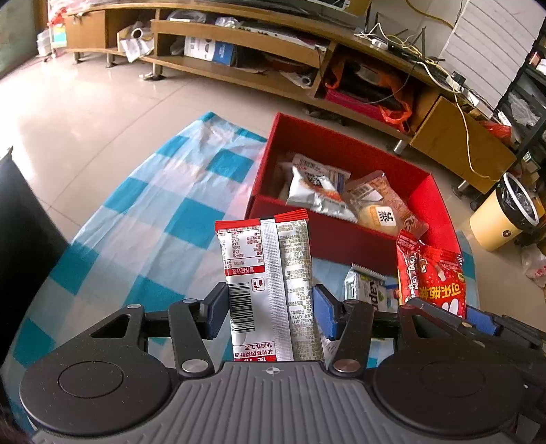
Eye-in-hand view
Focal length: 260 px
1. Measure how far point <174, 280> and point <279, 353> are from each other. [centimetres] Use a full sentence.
The distance from point <174, 280> to point <279, 353> is 14.9 cm.
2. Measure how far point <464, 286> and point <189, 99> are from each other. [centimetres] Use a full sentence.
The distance from point <464, 286> to point <189, 99> is 104.1 cm.
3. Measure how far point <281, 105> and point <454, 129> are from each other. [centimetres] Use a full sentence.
The distance from point <281, 105> to point <454, 129> is 69.3 cm.
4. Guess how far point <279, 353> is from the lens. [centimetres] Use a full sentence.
From the lens, point <279, 353> is about 13.9 cm away.
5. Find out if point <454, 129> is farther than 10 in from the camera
yes
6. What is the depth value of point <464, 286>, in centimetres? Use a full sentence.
The z-distance from the camera to point <464, 286> is 15.4 cm.
